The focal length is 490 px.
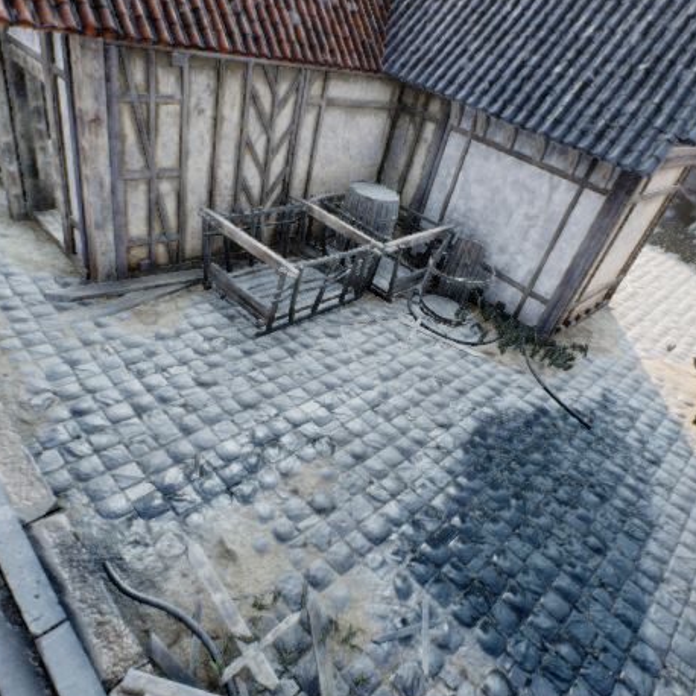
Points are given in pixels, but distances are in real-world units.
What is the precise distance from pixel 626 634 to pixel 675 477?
8.61ft

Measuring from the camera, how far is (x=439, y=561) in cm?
437

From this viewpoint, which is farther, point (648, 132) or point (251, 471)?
point (648, 132)

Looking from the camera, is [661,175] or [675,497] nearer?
[675,497]

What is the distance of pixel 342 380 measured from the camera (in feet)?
20.0

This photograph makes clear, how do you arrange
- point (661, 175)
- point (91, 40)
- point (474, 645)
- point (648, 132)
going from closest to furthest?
point (474, 645), point (91, 40), point (648, 132), point (661, 175)

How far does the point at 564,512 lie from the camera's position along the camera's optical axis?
5178 mm

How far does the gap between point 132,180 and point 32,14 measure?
1825 mm

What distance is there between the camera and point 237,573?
153 inches

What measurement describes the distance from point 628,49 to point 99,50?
6.16 metres

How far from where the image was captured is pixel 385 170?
9211mm

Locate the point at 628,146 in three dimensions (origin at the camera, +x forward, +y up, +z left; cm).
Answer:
(572, 237, -330)

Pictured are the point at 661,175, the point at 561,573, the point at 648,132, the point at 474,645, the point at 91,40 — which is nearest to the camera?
the point at 474,645

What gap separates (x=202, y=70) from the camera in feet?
19.1

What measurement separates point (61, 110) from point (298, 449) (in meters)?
4.73

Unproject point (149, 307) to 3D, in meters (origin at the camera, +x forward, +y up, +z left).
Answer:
(6.37, 0.53, 2.59)

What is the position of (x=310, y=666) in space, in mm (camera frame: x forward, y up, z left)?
(3472, -2277, 266)

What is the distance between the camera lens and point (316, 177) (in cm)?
809

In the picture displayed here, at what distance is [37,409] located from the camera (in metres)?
4.70

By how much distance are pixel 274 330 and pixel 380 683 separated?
163 inches

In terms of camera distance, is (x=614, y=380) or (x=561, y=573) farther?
(x=614, y=380)

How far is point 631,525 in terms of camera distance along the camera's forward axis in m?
5.26

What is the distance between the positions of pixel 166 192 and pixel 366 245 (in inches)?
109
